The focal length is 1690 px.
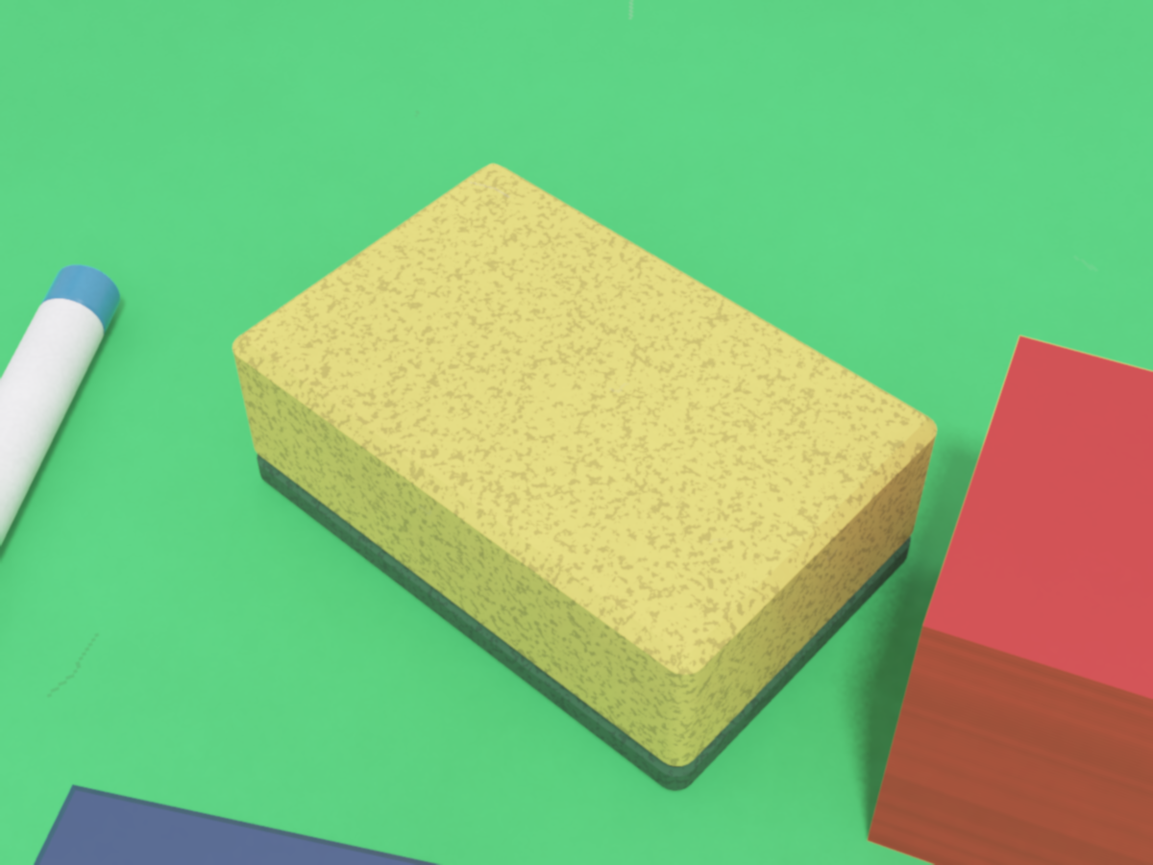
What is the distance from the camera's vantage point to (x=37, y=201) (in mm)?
338

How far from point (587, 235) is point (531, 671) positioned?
0.073 meters

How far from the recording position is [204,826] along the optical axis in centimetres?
18.3

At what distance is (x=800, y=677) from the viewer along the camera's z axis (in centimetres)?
26.2

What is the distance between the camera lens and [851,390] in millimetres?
257

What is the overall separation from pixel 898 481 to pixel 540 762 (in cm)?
6.8

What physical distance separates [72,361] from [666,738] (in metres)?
0.128

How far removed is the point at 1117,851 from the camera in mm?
221

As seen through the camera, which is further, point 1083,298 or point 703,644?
point 1083,298

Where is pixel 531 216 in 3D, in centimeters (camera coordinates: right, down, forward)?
(-0.7, -3.6, 28.4)

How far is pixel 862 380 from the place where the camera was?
0.258m

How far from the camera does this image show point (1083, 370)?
0.232m

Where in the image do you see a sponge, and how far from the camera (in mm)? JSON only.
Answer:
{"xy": [586, 463], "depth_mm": 247}

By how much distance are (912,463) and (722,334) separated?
0.119 ft

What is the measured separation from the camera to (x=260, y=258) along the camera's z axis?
0.326 m

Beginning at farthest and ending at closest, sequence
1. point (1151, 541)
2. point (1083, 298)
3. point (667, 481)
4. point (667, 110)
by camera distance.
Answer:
point (667, 110)
point (1083, 298)
point (667, 481)
point (1151, 541)

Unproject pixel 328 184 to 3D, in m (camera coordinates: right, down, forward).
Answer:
(-0.050, -0.050, 0.341)

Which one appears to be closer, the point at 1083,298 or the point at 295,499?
the point at 295,499
